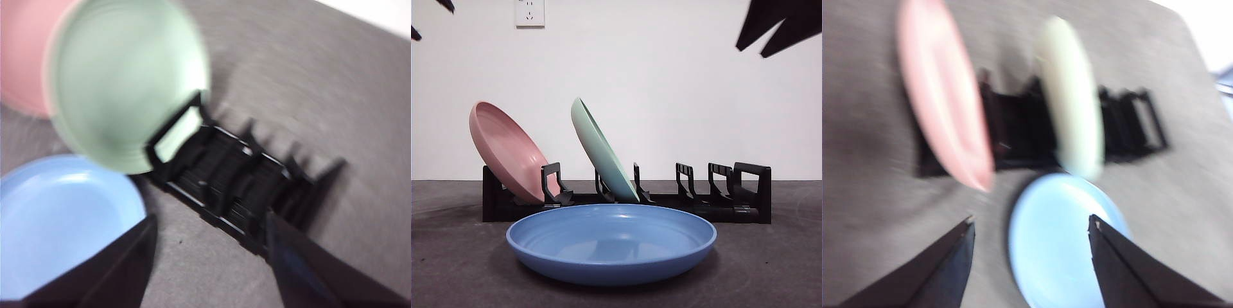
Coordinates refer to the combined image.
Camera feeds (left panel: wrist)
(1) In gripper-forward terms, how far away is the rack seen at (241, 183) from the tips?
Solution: 8.4 in
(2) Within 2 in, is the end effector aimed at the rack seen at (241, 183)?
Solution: nope
